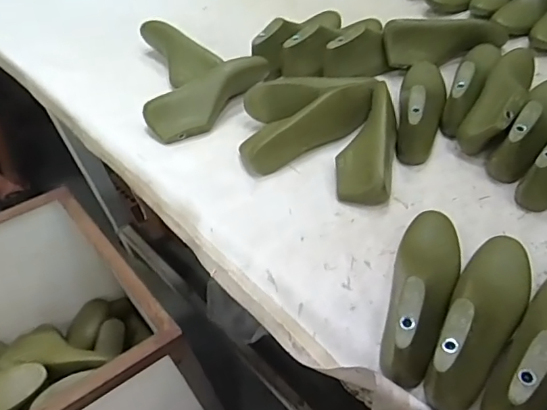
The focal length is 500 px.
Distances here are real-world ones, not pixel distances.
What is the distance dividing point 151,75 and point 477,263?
78.5 cm

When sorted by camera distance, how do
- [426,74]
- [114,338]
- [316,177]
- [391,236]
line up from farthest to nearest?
[114,338] → [426,74] → [316,177] → [391,236]

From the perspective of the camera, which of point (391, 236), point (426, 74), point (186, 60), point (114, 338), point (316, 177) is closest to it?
point (391, 236)

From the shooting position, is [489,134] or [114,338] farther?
[114,338]

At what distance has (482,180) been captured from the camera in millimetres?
774

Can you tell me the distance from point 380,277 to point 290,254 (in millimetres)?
133

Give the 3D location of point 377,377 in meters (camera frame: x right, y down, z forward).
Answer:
(0.114, 0.189, 0.527)

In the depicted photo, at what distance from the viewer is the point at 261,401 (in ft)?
4.35

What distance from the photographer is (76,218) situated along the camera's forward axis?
3.512 ft

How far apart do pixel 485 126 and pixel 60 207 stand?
0.89 metres

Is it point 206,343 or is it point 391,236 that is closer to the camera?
point 391,236

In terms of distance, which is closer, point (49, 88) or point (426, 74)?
point (426, 74)

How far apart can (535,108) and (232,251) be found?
509 mm

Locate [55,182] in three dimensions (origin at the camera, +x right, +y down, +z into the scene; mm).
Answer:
(-892, -91, 2129)

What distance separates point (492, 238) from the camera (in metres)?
0.66

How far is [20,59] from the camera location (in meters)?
1.24

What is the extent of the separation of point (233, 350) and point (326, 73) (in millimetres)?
786

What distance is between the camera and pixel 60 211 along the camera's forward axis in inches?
44.68

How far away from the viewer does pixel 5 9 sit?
1521 mm

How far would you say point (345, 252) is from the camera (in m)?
0.71

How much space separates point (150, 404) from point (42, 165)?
1300mm

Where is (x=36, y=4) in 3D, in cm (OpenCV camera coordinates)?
(-68.7, -58.4, 155.0)

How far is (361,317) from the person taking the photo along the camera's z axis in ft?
2.08
